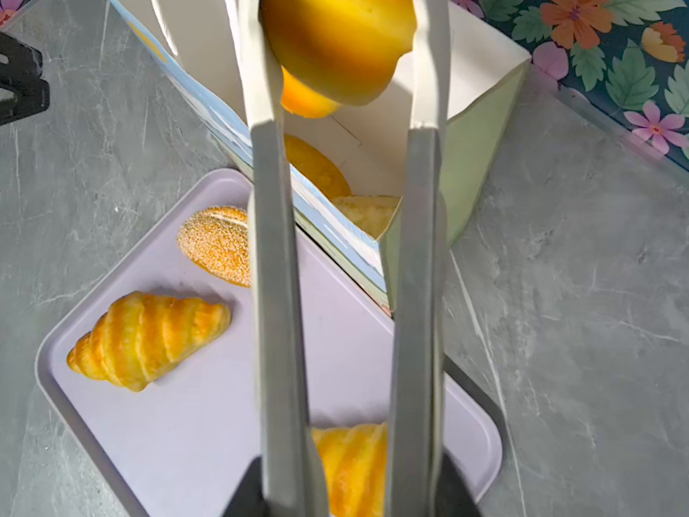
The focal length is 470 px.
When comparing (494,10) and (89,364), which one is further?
(494,10)

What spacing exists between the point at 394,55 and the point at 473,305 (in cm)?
36.5

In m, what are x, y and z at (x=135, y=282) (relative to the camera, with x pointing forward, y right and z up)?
(0.489, -0.212, -0.020)

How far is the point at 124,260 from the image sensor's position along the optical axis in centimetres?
48.8

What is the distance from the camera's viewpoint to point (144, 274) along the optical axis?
491 millimetres

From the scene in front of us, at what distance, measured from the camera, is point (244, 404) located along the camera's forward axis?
17.77 inches

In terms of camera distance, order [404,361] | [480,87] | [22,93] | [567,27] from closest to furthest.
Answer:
1. [404,361]
2. [480,87]
3. [22,93]
4. [567,27]

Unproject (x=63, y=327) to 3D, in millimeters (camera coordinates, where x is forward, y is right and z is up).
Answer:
(481, -278, -62)

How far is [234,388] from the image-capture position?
1.496ft

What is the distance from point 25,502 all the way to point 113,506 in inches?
3.34

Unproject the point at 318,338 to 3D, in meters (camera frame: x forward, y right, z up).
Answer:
(0.457, -0.023, -0.069)

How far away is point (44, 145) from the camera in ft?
1.779

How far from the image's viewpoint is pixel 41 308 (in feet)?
1.633

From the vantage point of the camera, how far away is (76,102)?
0.551 m

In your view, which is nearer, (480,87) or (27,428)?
(480,87)

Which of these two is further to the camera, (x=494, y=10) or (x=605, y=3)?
(x=494, y=10)

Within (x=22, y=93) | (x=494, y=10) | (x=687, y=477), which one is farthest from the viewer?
(x=494, y=10)

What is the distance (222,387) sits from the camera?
0.457m

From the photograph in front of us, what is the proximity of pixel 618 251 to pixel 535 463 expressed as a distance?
0.197 metres

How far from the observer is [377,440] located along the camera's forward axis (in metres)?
0.394

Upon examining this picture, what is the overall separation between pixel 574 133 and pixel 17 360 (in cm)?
60.5

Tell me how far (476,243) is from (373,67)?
14.64 inches
